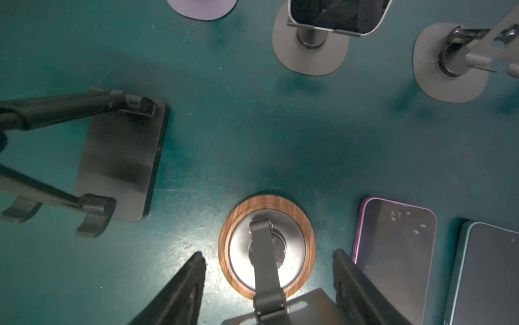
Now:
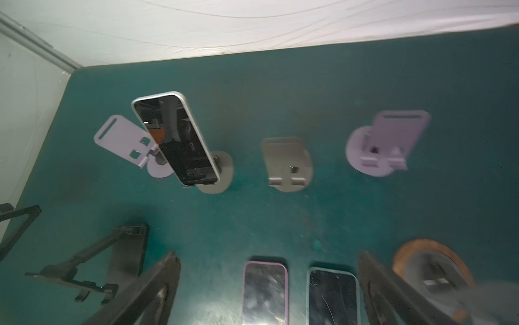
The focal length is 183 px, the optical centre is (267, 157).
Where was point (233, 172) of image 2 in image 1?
[348, 45]
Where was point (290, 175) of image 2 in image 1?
out of view
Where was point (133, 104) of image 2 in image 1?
out of view
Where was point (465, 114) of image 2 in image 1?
out of view
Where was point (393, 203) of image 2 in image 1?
out of view
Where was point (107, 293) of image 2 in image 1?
[92, 214]
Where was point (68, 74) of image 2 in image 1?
out of view
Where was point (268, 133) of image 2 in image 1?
out of view
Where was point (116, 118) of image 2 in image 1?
out of view
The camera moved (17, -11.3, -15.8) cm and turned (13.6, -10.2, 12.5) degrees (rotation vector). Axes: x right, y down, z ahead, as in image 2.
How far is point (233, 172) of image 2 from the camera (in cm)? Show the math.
In image 1: (348, 45)
Lens distortion: small, but non-square pixels can throw off triangulation
Estimated depth ≈ 36.2 cm
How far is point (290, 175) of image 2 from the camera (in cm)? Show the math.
In image 1: out of view, so can't triangulate
Estimated depth ≈ 27.7 cm
